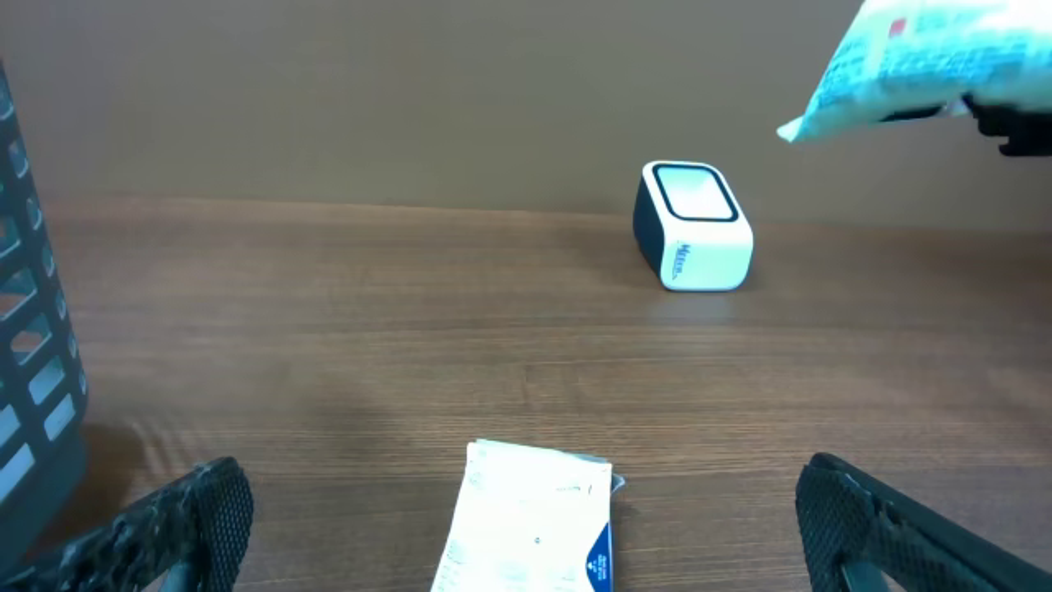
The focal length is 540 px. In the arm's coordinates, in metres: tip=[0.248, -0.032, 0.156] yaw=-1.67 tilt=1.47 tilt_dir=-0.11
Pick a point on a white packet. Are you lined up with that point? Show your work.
White packet: at (535, 518)
Going straight down, the gripper lands: below the picture
Gap right in the picture ≈ 0.020 m
Gap up in the picture ≈ 0.096 m
Picture right, in the arm's axes = (cos(yaw), sin(yaw)) = (cos(-1.67), sin(-1.67)) = (-0.099, -0.995)
Picture up, in the arm's axes = (-sin(yaw), cos(yaw)) = (0.995, -0.099)
Move = gap right · picture right + gap up · picture up = 0.020 · (-0.099, -0.995) + 0.096 · (0.995, -0.099) = (0.094, -0.029) m
Target = tip + move = (0.248, -0.032) + (0.094, -0.029) = (0.342, -0.061) m
Length of the move = √(0.094² + (-0.029)²) = 0.098 m
Lined up (within 0.02 m)? 0.098 ≥ 0.02, so no
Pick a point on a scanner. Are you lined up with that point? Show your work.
Scanner: at (694, 226)
Going straight down, the gripper lands: below the picture
Gap right in the picture ≈ 0.163 m
Gap up in the picture ≈ 0.383 m
Picture right, in the arm's axes = (cos(yaw), sin(yaw)) = (cos(-1.67), sin(-1.67)) = (-0.099, -0.995)
Picture up, in the arm's axes = (-sin(yaw), cos(yaw)) = (0.995, -0.099)
Move = gap right · picture right + gap up · picture up = 0.163 · (-0.099, -0.995) + 0.383 · (0.995, -0.099) = (0.365, -0.200) m
Target = tip + move = (0.248, -0.032) + (0.365, -0.200) = (0.613, -0.232) m
Length of the move = √(0.365² + (-0.200)²) = 0.416 m
Lined up (within 0.02 m)? 0.416 ≥ 0.02, so no
